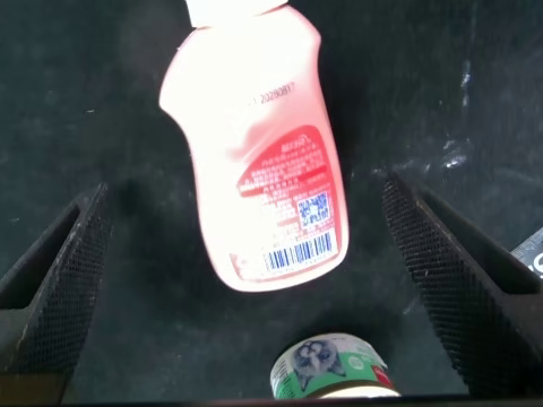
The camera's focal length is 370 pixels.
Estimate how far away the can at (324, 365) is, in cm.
19.5
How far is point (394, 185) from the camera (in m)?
0.113
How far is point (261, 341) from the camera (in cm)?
19.6
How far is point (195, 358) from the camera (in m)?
0.196
